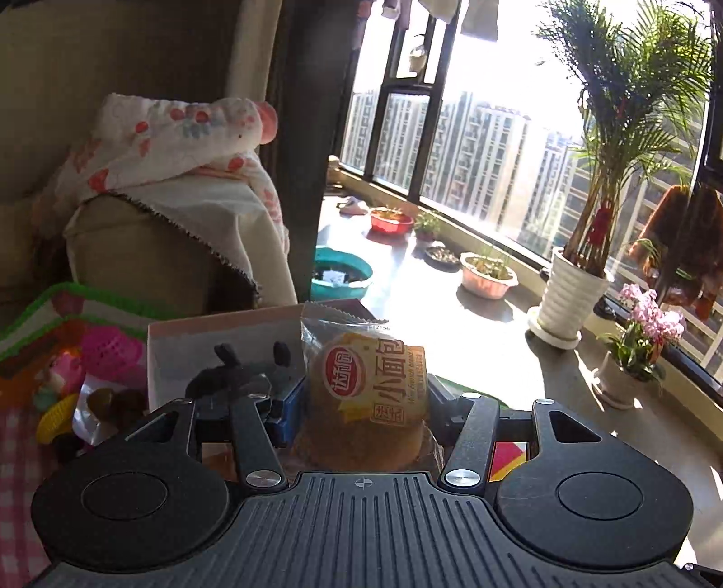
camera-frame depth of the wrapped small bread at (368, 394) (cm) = 11.0
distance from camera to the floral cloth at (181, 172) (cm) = 36.3
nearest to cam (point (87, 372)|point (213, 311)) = point (87, 372)
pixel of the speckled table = Not found
